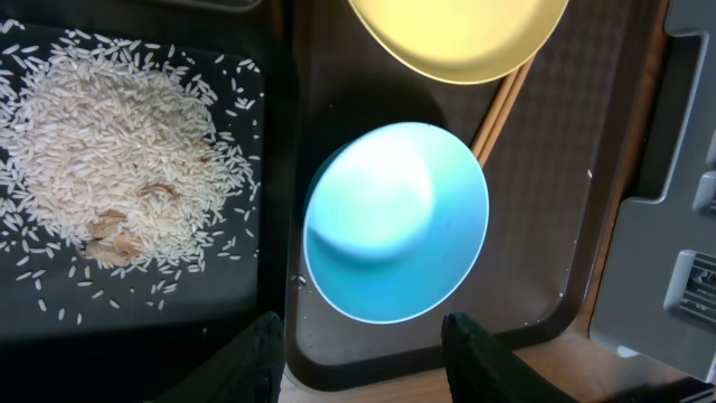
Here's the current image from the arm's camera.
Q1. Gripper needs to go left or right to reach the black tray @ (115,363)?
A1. Left.

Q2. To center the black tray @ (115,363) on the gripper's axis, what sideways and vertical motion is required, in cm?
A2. Left by 13.5 cm, down by 9.6 cm.

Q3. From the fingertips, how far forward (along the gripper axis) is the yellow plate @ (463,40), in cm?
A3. 19.7 cm.

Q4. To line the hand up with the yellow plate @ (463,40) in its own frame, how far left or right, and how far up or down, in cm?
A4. Right by 7.0 cm, up by 6.3 cm.

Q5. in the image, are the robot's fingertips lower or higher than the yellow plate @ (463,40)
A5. Lower.

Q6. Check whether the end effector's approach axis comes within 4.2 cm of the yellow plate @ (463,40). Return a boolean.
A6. False

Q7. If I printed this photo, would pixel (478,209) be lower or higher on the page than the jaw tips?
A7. Higher.

